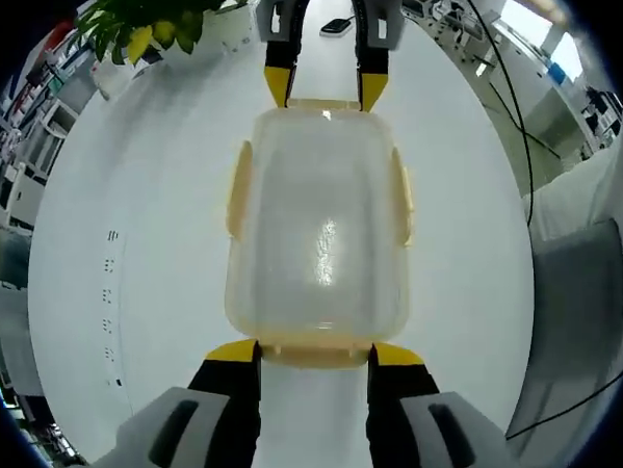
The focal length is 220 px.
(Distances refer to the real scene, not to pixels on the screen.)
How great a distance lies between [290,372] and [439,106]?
40.9cm

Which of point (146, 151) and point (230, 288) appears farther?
point (146, 151)

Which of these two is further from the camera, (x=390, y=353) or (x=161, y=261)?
(x=161, y=261)

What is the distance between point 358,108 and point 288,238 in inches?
4.85

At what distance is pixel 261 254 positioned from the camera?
0.567ft

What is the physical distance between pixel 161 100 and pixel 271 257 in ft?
1.278

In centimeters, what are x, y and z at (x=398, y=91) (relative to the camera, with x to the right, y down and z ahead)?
(13.4, -22.3, 26.9)

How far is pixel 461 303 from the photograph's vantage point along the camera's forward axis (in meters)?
0.187

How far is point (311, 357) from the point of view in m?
0.101

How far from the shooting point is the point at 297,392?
16.9 cm

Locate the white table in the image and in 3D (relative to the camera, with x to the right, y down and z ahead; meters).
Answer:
[144, 243], at (-0.204, 0.010, 0.211)

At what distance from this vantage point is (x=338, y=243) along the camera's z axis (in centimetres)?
17.2

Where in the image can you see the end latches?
(316,347)

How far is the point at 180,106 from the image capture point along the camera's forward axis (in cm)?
27.3

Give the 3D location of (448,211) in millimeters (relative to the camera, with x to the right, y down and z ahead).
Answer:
(155, -27, 214)

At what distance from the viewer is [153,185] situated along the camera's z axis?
0.232 m

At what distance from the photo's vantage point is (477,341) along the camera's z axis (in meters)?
0.173

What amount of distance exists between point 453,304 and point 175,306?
0.966ft

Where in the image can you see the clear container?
[318, 233]
